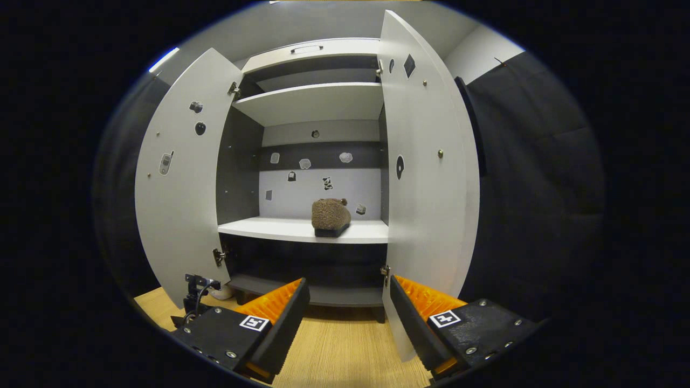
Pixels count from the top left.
Query: Please tell me the depth of the matching fuzzy brown slipper at x=330, y=215 as seen from the camera. Give it in mm.
Result: Depth: 364 millimetres.
Query: Identify whichever of the surface at x=349, y=150 and the surface at x=418, y=136 lies farther from the camera.
Result: My answer is the surface at x=349, y=150.
Query: What's the range from the camera to the surface at x=434, y=108 (mm)?
Result: 132 millimetres or so.
Query: Is the surface at x=394, y=151 further away from the camera than the surface at x=321, y=172? Write 1 for yes and 0 for no.
Result: 0
